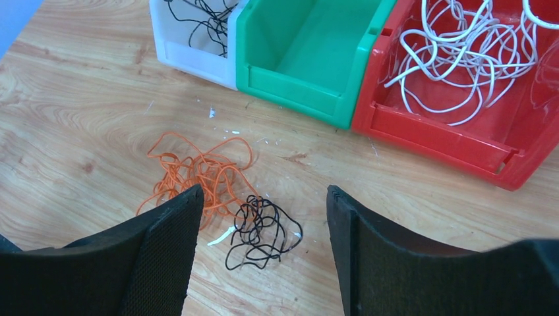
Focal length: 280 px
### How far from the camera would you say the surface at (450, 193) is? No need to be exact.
222 mm.

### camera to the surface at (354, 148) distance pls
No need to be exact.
258 mm.

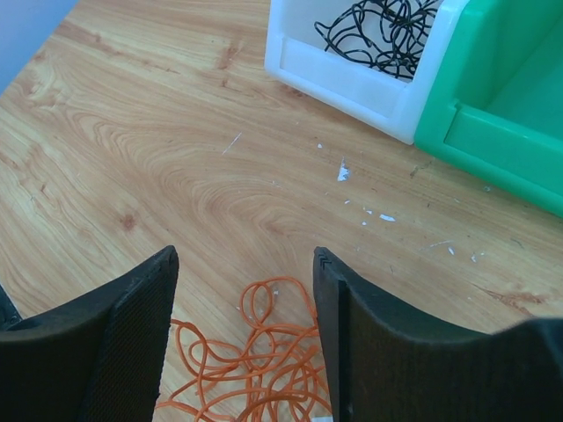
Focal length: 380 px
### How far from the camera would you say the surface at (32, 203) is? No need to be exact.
355 mm.

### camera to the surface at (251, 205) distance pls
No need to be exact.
262 mm.

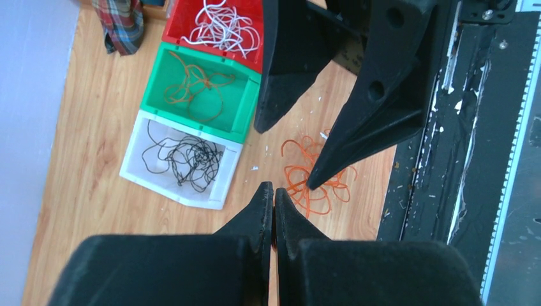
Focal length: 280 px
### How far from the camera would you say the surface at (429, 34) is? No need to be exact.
105 mm.

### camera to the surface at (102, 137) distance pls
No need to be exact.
581 mm.

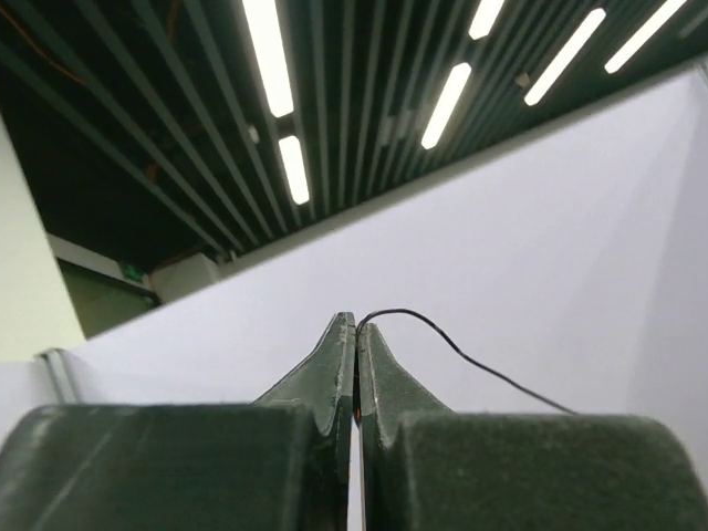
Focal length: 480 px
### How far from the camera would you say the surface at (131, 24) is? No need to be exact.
1739 mm.

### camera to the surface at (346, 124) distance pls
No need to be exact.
3126 mm.

